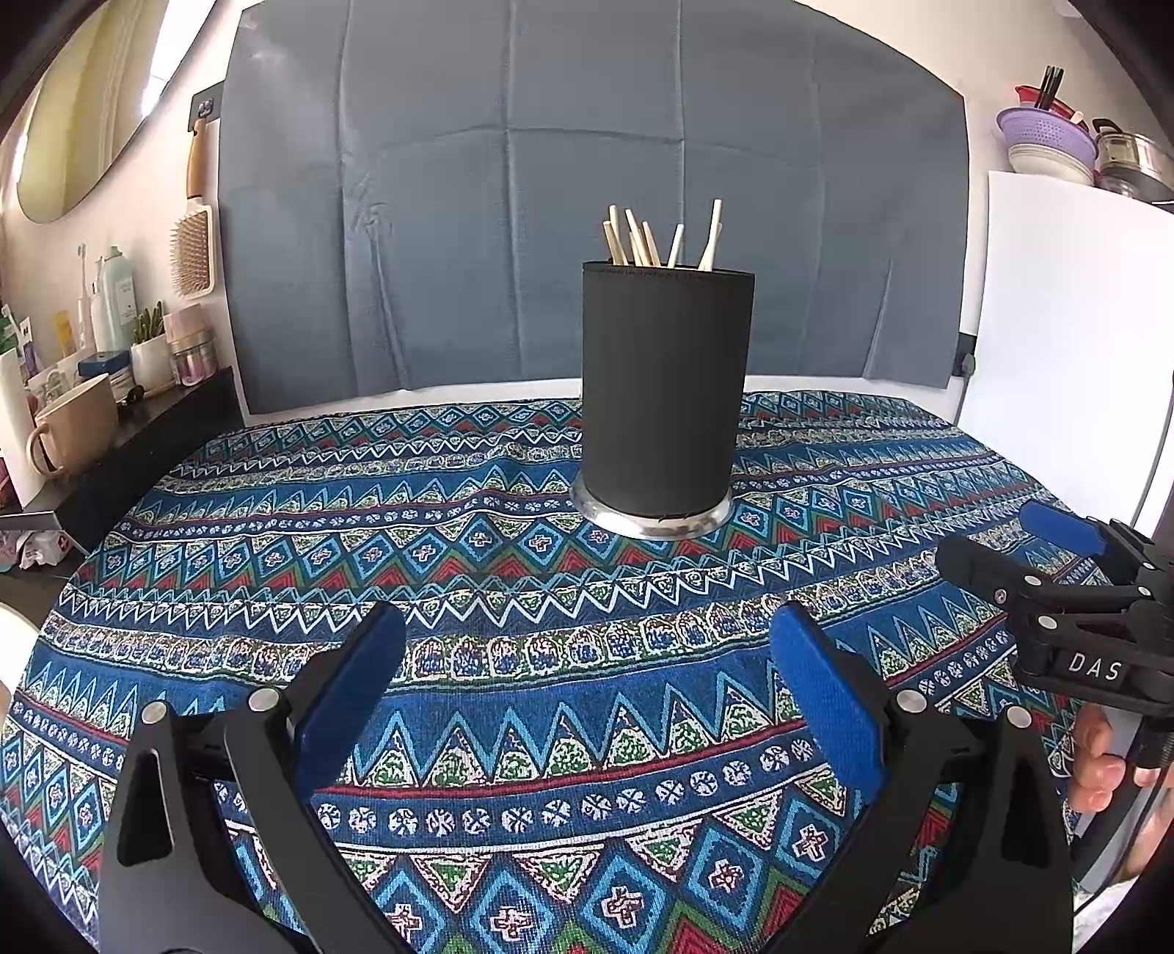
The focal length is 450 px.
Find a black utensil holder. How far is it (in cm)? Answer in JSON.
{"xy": [666, 390], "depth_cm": 24.4}
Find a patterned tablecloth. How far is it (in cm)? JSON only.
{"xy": [514, 588], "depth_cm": 24.1}
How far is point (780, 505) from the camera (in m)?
0.317
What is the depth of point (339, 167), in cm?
36.9
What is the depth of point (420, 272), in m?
0.453
